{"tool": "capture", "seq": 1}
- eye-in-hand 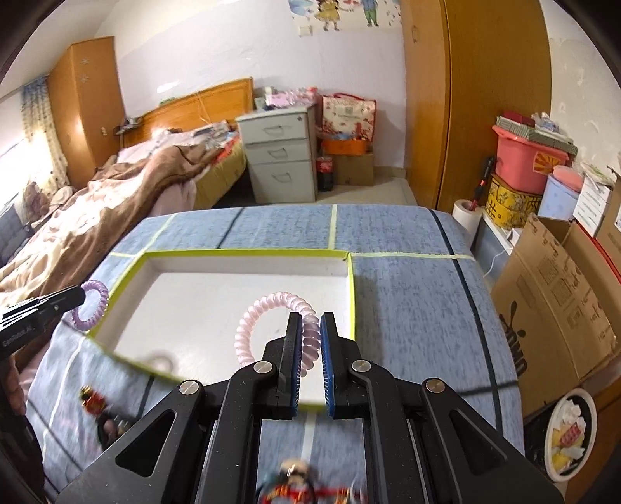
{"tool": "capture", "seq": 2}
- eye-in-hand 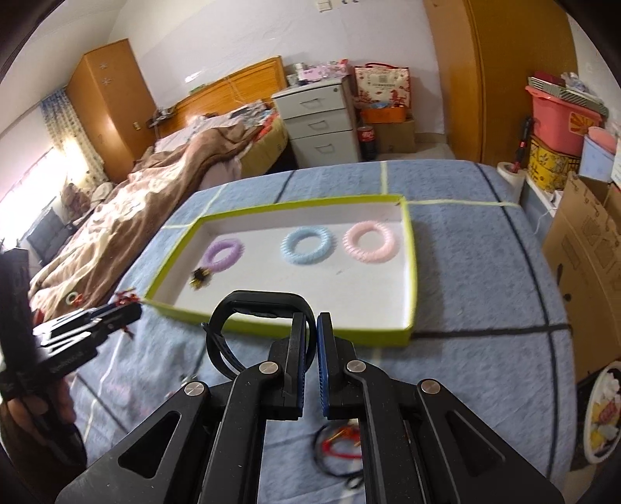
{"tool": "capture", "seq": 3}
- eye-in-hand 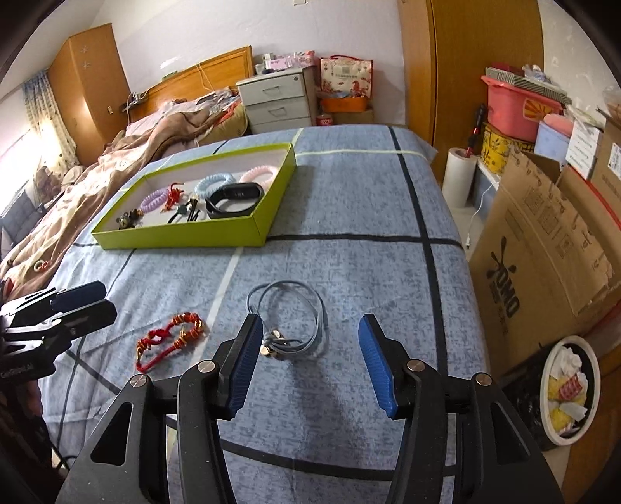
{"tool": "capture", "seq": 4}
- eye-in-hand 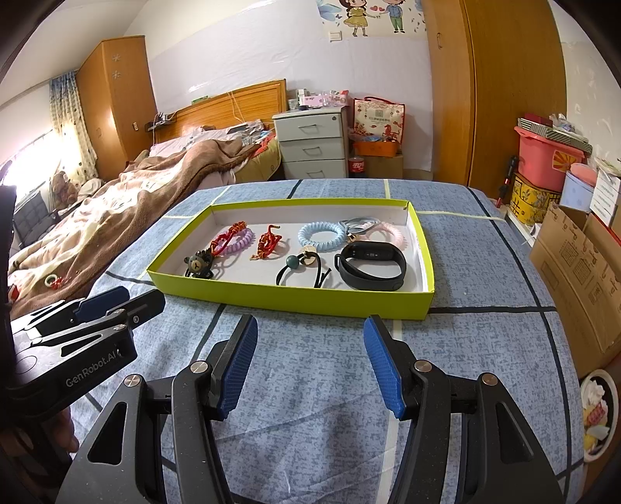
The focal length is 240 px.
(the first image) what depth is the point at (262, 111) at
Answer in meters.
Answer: Roughly 1.20 m
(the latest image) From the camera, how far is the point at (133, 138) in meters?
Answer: Roughly 1.57 m
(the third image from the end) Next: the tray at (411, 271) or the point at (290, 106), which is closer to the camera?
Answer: The tray at (411, 271)
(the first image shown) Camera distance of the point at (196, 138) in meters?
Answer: Roughly 1.27 m
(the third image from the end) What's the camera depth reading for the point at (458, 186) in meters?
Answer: Roughly 0.26 m
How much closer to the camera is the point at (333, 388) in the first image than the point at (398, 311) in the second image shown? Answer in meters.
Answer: 0.11 m
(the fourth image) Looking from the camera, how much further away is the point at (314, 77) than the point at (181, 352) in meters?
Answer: Roughly 1.17 m
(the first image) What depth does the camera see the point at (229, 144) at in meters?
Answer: Roughly 1.23 m
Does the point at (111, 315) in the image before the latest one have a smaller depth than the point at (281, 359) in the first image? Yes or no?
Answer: No
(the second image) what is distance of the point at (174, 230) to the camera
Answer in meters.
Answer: Roughly 0.39 m
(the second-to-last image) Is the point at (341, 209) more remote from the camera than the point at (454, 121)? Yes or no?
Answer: No
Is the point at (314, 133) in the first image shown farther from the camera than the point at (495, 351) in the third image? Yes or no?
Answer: Yes
